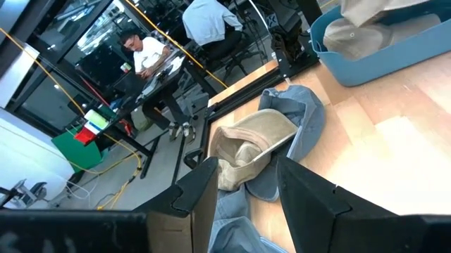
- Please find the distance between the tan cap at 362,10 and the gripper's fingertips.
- approx. 444 mm
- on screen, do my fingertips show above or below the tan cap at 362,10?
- below
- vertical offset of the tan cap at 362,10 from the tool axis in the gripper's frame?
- 117 mm up
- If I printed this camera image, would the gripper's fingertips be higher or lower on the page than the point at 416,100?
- lower
